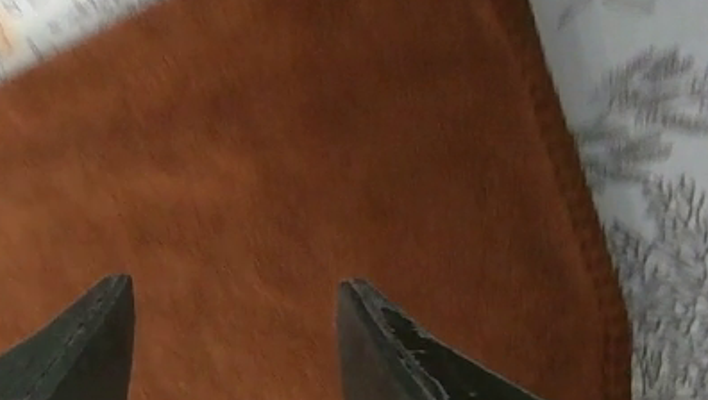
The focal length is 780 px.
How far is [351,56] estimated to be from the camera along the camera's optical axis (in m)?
0.194

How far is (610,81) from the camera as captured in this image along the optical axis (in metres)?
0.177

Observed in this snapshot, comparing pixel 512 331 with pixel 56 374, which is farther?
pixel 512 331

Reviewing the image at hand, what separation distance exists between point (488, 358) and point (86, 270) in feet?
0.419

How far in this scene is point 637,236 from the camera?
185 mm

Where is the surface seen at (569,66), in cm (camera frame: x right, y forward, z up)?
(4.7, 18.0, 2.9)

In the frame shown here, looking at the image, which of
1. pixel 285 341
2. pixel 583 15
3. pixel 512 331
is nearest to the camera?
pixel 583 15

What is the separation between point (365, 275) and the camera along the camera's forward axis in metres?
0.211

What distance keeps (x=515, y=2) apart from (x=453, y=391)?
0.112m

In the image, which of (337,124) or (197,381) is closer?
(337,124)

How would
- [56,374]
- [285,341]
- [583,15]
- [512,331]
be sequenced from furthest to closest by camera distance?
[285,341] → [512,331] → [583,15] → [56,374]

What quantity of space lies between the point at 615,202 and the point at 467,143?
35 mm

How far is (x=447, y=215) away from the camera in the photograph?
0.198 m

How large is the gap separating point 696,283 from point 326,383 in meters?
0.098

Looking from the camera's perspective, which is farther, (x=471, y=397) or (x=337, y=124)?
(x=337, y=124)

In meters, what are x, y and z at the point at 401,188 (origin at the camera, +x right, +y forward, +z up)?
(0.011, 0.200, 0.003)

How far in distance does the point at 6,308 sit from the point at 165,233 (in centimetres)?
7.7

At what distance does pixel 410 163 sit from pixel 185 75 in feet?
0.218

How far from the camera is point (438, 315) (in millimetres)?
204

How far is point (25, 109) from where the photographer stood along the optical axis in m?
0.232

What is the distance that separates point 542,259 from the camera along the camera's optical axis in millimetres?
191

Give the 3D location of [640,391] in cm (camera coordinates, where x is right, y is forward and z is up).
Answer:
(6.6, 19.4, -4.5)

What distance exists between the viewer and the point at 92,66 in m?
0.219
